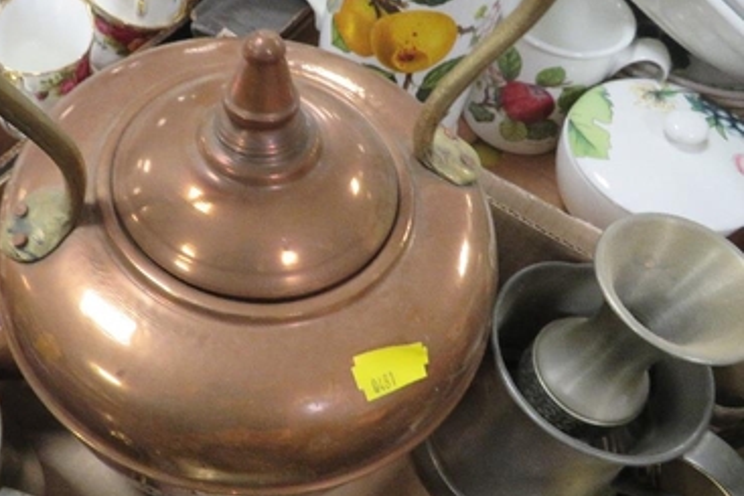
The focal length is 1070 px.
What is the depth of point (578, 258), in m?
0.586
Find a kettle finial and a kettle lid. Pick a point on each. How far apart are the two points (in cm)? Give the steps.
Kettle finial: pixel (262, 84), depth ≈ 39.7 cm
Kettle lid: pixel (256, 181), depth ≈ 41.9 cm
Difference in the image plane ≈ 3.6 cm
Depth difference = 41.9 - 39.7 = 2.2 cm
Straight-line distance = √(difference in the image plane² + depth difference²) = √(3.6² + 2.2²) = 4.2 cm
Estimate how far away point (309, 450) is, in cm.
40.9
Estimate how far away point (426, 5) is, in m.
0.578
